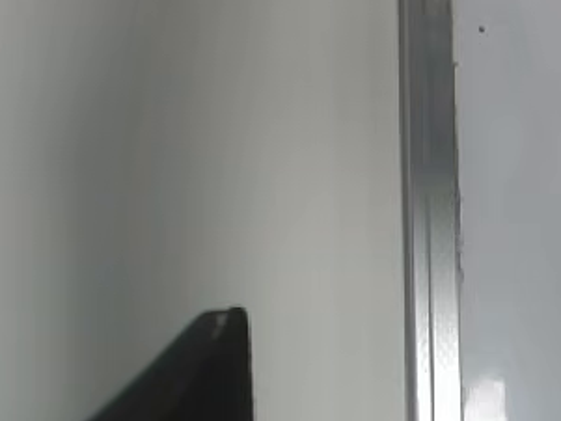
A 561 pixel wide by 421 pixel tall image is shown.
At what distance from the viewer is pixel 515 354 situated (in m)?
0.33

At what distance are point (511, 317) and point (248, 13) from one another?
146mm

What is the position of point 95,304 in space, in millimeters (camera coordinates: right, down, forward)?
(-64, 33, 340)

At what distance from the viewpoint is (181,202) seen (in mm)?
338

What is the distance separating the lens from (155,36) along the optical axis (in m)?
0.34

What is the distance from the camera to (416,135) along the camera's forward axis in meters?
0.33

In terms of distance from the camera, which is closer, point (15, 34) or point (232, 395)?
point (232, 395)

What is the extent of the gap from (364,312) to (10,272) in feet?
0.41

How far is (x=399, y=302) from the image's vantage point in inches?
13.10

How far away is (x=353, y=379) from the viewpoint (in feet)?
1.10

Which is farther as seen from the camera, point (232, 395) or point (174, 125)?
point (174, 125)

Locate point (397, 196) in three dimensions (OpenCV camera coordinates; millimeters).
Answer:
(43, -5, 333)

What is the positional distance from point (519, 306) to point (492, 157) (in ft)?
0.18

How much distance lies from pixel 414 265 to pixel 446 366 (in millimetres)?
37

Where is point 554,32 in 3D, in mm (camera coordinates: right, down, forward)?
(100, -65, 325)

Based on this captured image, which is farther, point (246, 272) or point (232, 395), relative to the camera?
point (246, 272)

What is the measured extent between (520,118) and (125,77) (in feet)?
0.47

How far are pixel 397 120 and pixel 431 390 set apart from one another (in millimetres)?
98

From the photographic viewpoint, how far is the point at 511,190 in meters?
0.33

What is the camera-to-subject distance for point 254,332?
336 mm

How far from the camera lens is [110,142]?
339mm
